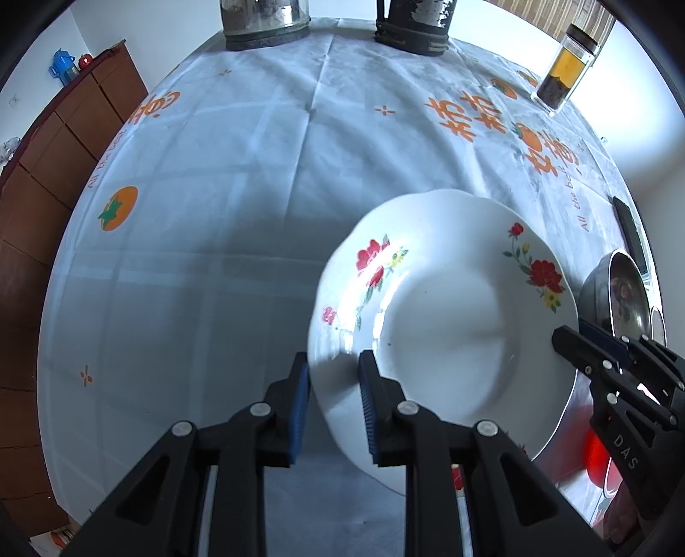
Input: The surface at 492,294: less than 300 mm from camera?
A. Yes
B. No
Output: A.
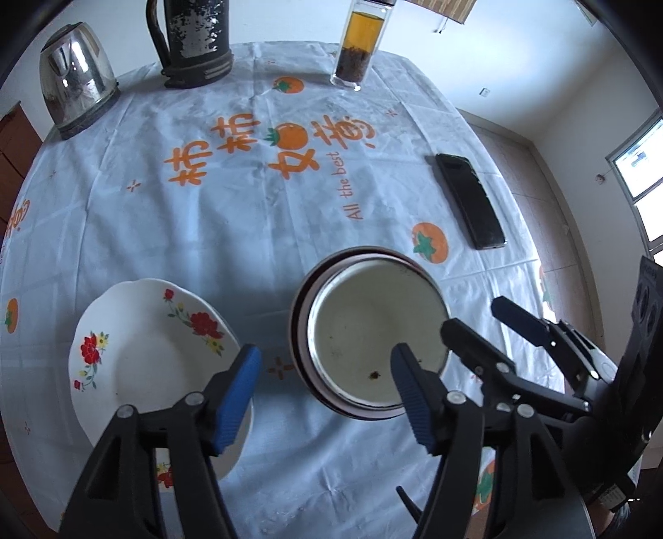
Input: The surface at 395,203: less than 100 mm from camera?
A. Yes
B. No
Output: B.
